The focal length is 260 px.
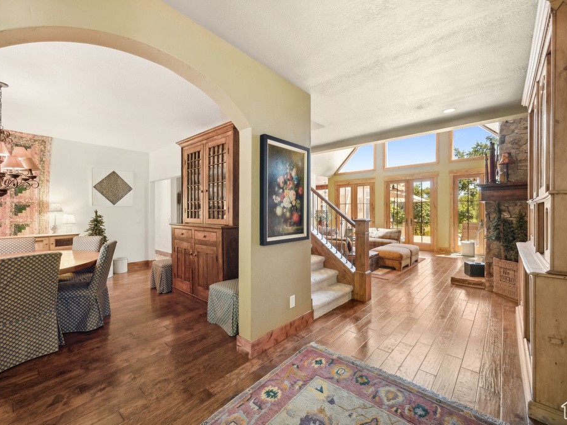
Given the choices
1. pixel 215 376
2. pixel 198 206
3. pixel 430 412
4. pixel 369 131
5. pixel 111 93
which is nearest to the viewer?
pixel 430 412

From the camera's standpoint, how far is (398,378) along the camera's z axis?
6.76ft

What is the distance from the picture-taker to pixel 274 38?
206 cm

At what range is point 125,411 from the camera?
5.41ft

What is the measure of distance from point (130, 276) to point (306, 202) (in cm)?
415

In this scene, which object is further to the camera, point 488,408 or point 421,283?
point 421,283

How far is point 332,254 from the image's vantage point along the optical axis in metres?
4.12

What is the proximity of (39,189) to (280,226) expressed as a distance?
190 inches

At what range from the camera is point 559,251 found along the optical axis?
5.31 feet

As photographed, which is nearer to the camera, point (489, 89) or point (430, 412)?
point (430, 412)

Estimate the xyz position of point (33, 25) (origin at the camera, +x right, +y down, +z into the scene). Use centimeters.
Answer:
(-120, -89, 119)

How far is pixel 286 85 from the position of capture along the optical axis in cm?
272

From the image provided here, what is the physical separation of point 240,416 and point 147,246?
17.4 ft

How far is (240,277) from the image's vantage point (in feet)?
7.95

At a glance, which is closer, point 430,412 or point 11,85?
point 430,412

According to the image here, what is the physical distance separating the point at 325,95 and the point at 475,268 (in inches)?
156

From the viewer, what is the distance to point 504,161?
3.95 metres

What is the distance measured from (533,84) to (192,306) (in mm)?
4483

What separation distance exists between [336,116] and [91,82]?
299cm

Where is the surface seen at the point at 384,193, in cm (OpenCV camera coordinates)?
(336, -63, 898)

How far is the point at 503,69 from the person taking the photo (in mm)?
2669

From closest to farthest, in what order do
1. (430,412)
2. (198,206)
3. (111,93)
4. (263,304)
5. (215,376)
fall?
(430,412) → (215,376) → (263,304) → (111,93) → (198,206)

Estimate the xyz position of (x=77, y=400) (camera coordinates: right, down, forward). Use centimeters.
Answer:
(-142, 129, 173)
